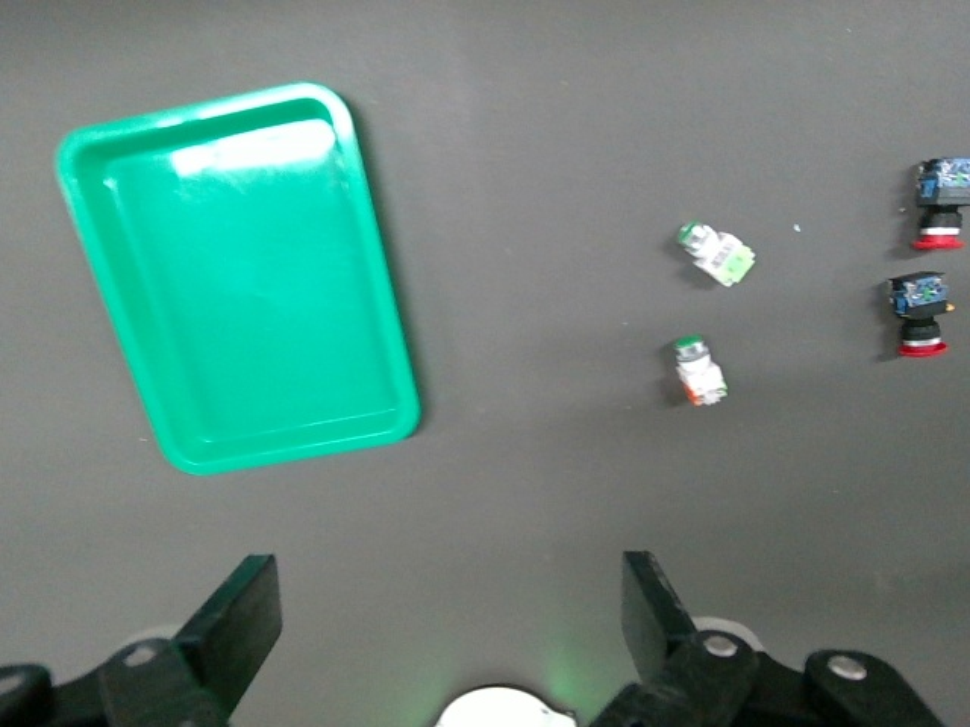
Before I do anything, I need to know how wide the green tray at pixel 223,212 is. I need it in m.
Somewhere near 0.263 meters.
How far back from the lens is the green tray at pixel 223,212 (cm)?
I'd say 54.2 centimeters.
